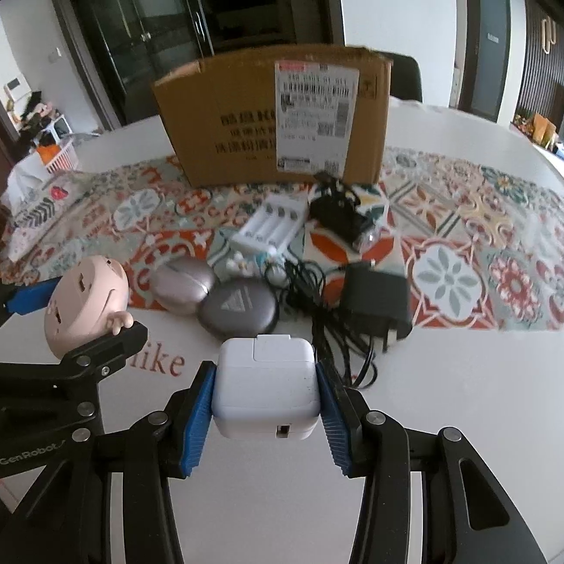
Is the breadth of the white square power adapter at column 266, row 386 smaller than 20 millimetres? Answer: Nope
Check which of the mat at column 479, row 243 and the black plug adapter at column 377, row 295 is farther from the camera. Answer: It's the mat.
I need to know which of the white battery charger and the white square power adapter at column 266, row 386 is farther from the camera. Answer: The white battery charger sits farther back.
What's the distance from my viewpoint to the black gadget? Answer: Maybe 229 millimetres.
